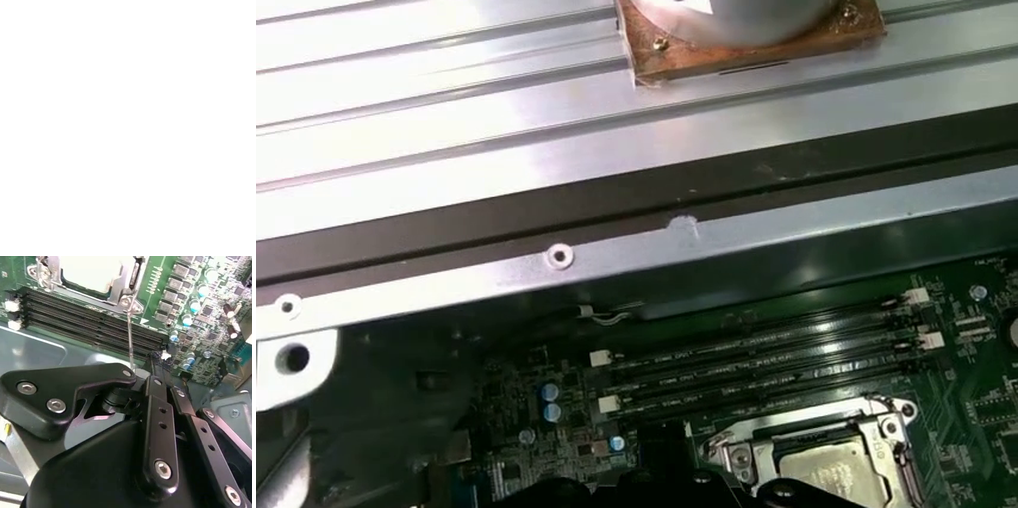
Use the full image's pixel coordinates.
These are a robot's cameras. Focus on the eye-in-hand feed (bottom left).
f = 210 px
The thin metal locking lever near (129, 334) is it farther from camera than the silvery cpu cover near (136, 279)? yes
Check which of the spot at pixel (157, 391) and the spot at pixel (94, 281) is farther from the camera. the spot at pixel (94, 281)
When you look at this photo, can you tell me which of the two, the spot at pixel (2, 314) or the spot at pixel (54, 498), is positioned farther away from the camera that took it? the spot at pixel (2, 314)
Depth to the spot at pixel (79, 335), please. about 21.7 centimetres
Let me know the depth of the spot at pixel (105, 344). about 22.0 centimetres
